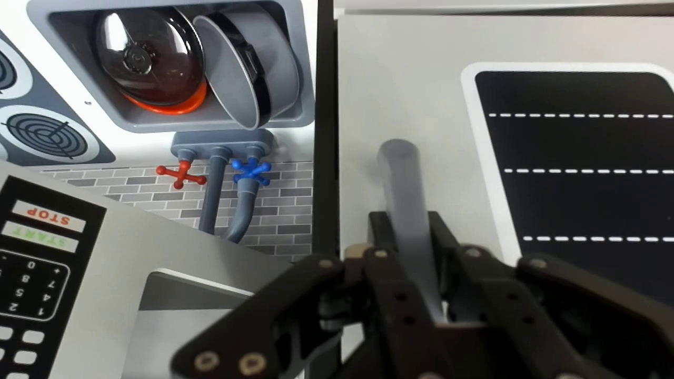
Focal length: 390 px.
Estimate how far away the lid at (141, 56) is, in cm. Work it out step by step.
Real span ≈ 11.2 cm
Edge pixels: (99, 59), (202, 54)
Span in the image = √((202 - 99)² + (59 - 54)²) = 103 px
Distance from the camera = focal length · real span / span in the image = 390 · 11.2 / 103 = 42.4 cm
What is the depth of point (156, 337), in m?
0.45
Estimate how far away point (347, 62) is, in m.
0.25
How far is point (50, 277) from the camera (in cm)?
19.4
